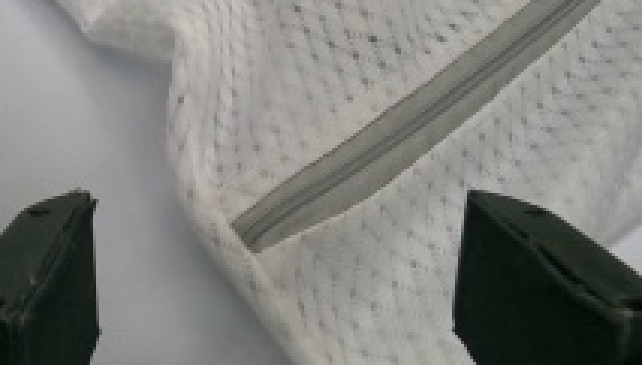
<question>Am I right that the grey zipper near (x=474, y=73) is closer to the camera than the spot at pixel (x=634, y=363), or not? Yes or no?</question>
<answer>No.</answer>
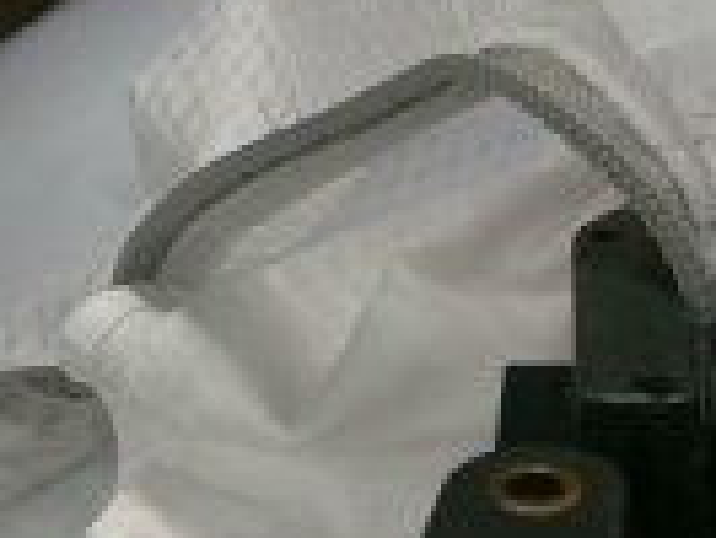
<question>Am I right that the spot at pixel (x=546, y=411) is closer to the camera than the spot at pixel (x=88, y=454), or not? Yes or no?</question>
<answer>Yes.</answer>
